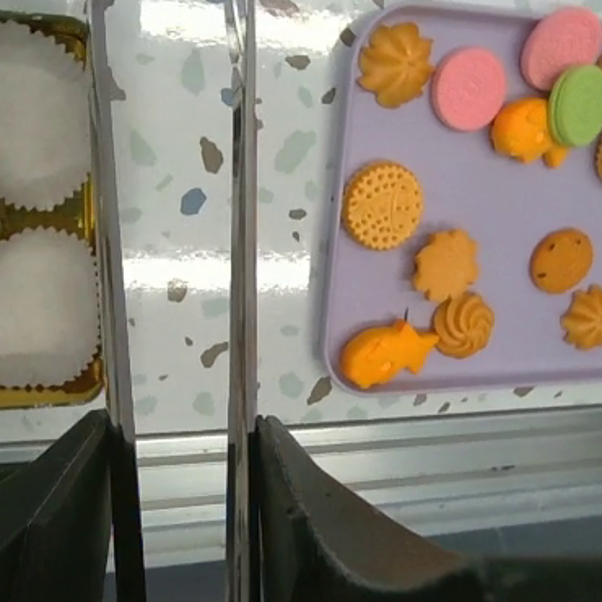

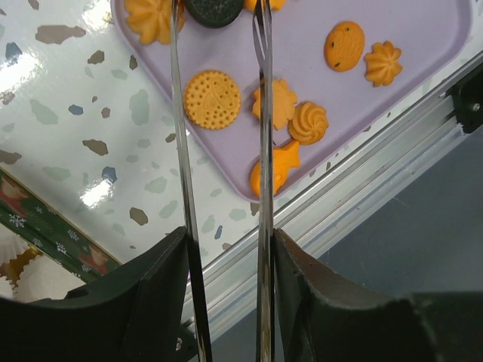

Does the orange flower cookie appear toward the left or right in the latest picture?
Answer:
Right
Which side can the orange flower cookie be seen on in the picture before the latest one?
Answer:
Right
